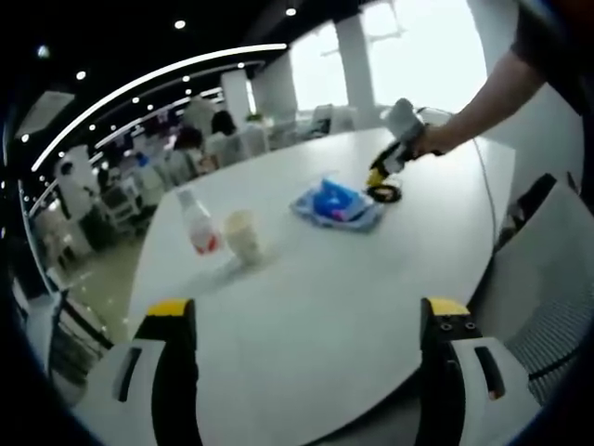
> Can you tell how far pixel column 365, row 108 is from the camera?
265.0 cm
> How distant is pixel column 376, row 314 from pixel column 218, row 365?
22.6 cm
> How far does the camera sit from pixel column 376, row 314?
23.2 cm
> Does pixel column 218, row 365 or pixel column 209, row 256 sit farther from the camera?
pixel column 209, row 256
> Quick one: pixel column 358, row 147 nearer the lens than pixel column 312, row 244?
no
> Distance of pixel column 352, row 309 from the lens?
24.7 cm
